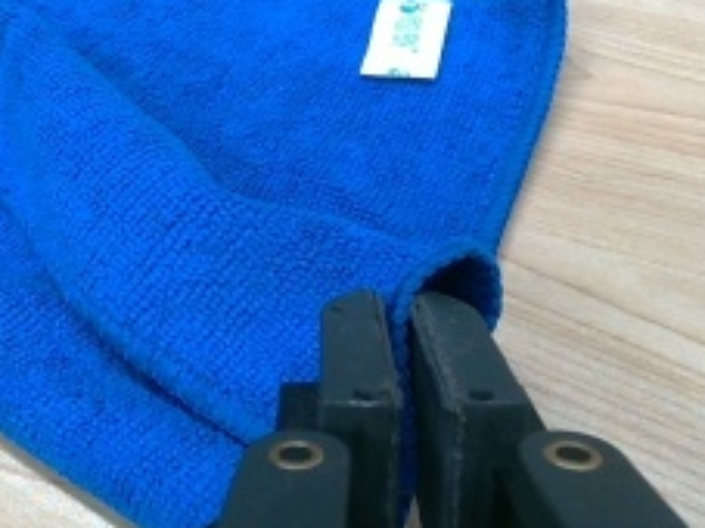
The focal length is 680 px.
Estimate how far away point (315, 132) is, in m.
0.17
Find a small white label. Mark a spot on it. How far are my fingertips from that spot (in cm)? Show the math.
Where the fingertips would meet: pixel (387, 343), depth ≈ 11.2 cm
Small white label: pixel (408, 38), depth ≈ 18.5 cm
Ahead = object depth - fingertip depth = 18.5 - 11.2 = 7.3 cm
Right of the fingertips ≈ 1.2 cm
Down from the fingertips ≈ -7.9 cm
Distance = √(ahead² + right² + down²) = √(7.3² + 1.2² + (-7.9)²) = 10.8 cm
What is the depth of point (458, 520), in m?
0.07
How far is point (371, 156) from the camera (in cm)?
16.7
